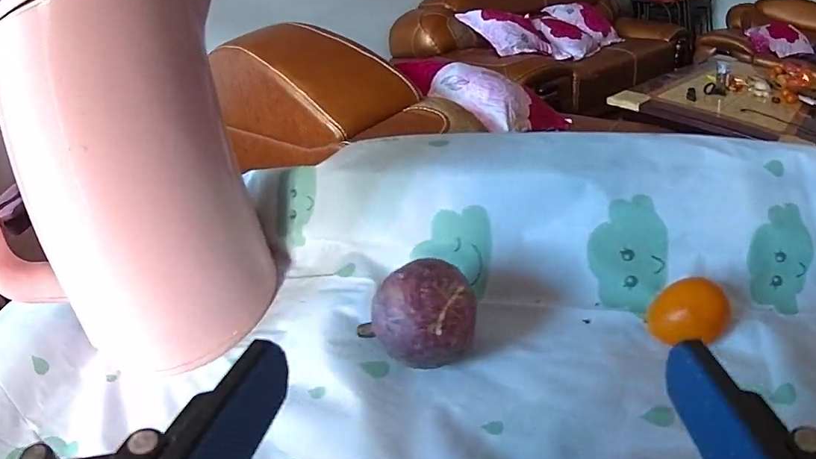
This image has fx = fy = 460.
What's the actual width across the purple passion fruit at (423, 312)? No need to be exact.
Somewhere near 0.05 m.
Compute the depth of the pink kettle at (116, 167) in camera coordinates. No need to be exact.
I'd estimate 0.16 m.
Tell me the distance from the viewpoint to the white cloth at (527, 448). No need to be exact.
I'd estimate 0.16 m.
